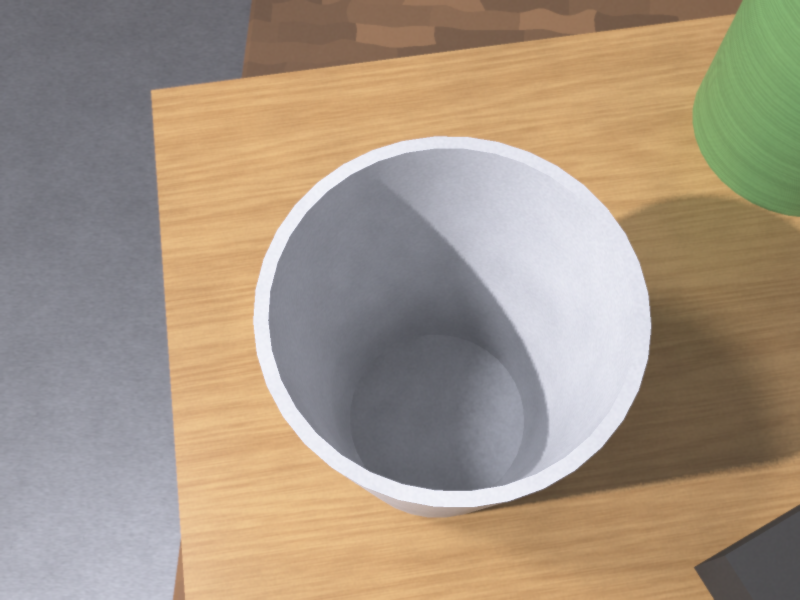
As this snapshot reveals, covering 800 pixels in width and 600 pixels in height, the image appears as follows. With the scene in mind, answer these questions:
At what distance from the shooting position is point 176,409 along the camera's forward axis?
277 millimetres

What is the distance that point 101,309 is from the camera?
1118 mm

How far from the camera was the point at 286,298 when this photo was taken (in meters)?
0.20

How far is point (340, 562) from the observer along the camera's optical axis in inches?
10.27

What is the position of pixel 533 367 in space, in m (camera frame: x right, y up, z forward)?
(0.037, -0.019, 0.259)

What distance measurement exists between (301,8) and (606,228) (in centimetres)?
18.0

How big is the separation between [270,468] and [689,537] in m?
0.12

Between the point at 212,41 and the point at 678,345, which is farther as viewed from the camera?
the point at 212,41

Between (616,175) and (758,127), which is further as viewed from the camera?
(616,175)

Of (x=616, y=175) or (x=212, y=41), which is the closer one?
(x=616, y=175)

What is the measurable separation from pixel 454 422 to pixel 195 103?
140 millimetres

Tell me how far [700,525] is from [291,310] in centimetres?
13.7

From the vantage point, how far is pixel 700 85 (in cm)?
31.2

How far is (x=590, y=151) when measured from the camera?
309 millimetres

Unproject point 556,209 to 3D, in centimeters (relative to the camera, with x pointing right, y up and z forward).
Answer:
(3.5, 2.0, 20.9)

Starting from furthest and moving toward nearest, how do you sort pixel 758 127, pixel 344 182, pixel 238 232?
pixel 238 232, pixel 758 127, pixel 344 182

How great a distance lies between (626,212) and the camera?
0.987ft

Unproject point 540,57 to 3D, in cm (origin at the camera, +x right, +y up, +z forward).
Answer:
(4.8, 8.3, 32.3)

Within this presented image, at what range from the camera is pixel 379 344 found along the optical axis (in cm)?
27.4

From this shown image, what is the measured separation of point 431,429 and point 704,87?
0.465 ft

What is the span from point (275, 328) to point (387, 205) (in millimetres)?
43

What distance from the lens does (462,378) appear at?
0.28 metres

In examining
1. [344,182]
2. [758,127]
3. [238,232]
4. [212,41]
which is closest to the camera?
[344,182]
